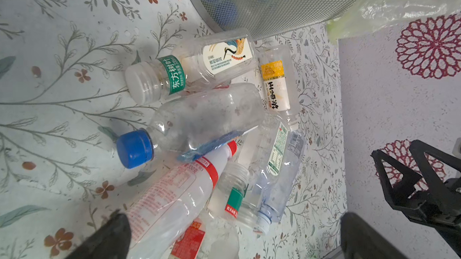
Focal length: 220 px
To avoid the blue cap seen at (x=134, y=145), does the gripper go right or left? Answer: right
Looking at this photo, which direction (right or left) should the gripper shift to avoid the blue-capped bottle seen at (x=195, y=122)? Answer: right
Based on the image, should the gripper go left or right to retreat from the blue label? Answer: right
